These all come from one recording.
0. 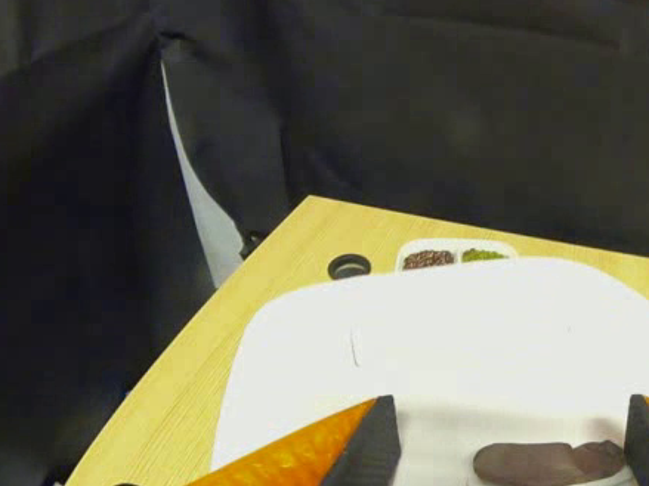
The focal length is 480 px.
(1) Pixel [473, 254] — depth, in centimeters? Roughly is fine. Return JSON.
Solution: {"result_cm": 59}
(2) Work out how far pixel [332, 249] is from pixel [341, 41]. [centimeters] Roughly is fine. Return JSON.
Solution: {"result_cm": 35}
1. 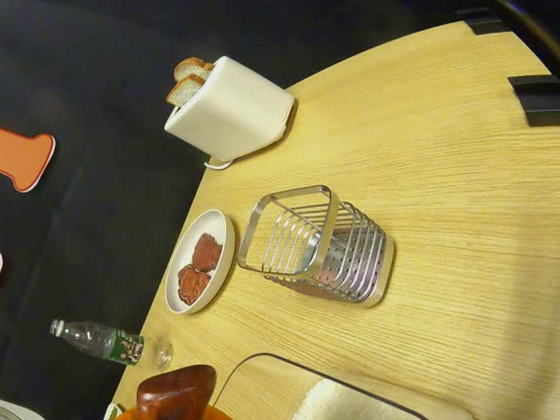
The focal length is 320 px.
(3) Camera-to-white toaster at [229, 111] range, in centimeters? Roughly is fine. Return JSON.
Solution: {"result_cm": 45}
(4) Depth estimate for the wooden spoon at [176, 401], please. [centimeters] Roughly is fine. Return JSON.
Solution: {"result_cm": 8}
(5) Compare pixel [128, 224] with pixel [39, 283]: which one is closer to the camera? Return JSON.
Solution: {"result": "pixel [39, 283]"}
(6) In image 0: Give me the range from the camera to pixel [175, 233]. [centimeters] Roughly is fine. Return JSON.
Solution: {"result_cm": 106}
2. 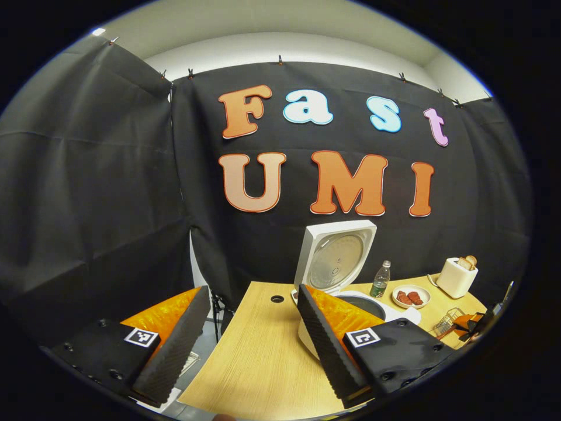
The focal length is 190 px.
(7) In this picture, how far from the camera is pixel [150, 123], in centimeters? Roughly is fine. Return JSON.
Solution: {"result_cm": 63}
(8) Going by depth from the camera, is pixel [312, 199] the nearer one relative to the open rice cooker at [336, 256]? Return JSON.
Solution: {"result": false}
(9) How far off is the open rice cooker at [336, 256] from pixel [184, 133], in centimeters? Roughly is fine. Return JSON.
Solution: {"result_cm": 97}
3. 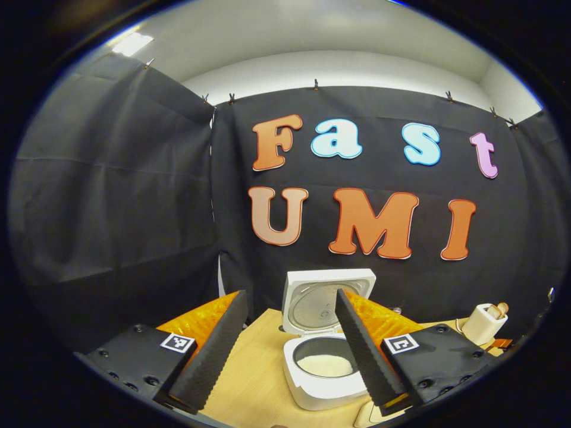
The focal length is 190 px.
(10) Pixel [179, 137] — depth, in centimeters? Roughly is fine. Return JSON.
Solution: {"result_cm": 80}
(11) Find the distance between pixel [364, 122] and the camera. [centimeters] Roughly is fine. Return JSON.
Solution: {"result_cm": 74}
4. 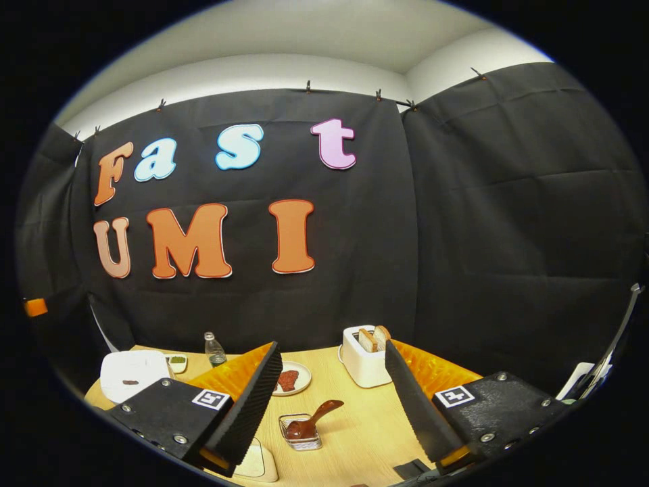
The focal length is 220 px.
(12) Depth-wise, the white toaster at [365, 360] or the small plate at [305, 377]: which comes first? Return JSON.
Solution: {"result": "white toaster"}
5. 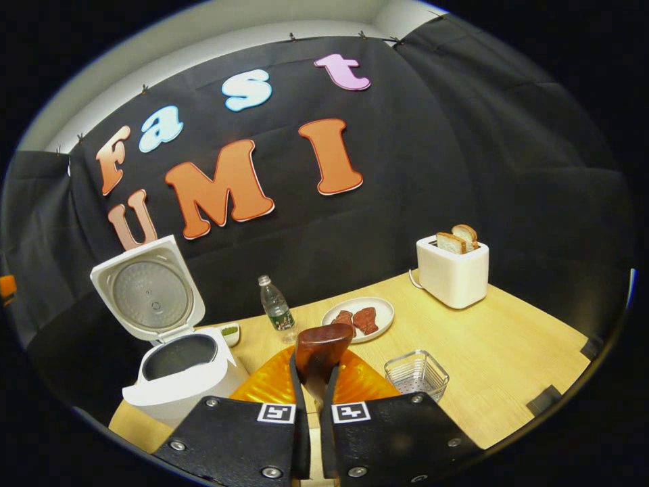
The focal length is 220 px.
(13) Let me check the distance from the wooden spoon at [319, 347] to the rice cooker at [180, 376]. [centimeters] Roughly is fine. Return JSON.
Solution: {"result_cm": 28}
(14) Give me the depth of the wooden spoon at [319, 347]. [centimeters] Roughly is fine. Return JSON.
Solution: {"result_cm": 9}
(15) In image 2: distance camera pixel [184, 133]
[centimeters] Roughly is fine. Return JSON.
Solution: {"result_cm": 83}
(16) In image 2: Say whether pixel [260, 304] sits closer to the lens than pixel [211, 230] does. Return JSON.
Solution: {"result": true}
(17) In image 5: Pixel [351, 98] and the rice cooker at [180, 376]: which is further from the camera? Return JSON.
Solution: {"result": "pixel [351, 98]"}
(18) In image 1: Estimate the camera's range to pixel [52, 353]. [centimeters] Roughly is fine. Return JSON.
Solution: {"result_cm": 52}
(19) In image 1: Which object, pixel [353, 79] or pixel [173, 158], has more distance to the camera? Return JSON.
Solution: {"result": "pixel [173, 158]"}
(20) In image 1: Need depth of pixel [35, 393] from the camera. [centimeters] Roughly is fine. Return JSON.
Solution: {"result_cm": 47}
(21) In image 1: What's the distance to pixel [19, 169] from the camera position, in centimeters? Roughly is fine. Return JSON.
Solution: {"result_cm": 53}
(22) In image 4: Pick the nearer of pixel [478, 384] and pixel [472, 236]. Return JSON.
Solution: {"result": "pixel [478, 384]"}
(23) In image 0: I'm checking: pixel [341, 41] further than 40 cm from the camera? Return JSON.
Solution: {"result": true}
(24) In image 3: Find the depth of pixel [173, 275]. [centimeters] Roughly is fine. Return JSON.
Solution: {"result_cm": 73}
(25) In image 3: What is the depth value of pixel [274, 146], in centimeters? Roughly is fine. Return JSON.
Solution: {"result_cm": 90}
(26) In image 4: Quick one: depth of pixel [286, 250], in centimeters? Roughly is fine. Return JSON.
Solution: {"result_cm": 80}
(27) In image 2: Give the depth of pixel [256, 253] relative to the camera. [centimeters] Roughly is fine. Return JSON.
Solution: {"result_cm": 96}
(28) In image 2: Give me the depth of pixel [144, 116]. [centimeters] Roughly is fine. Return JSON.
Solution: {"result_cm": 58}
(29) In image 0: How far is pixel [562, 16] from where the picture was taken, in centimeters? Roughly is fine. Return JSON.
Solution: {"result_cm": 44}
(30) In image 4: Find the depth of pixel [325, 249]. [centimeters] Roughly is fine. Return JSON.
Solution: {"result_cm": 84}
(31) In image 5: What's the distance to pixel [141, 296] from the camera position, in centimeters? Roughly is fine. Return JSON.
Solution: {"result_cm": 33}
